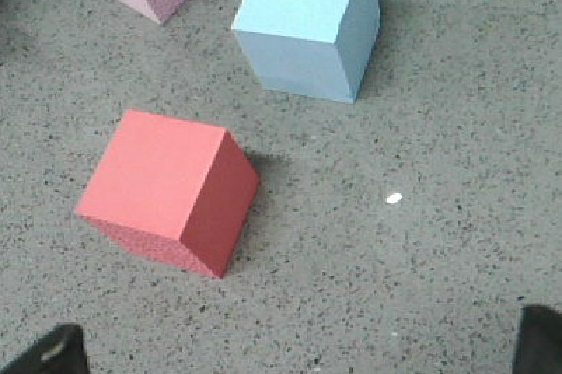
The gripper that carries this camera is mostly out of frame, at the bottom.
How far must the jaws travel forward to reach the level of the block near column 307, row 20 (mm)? 265 millimetres.
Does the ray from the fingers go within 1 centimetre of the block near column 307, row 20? No.
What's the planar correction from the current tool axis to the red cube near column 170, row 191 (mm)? 65 millimetres left; 52 millimetres down.
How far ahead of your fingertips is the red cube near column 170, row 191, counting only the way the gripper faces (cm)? 21.2 centimetres.
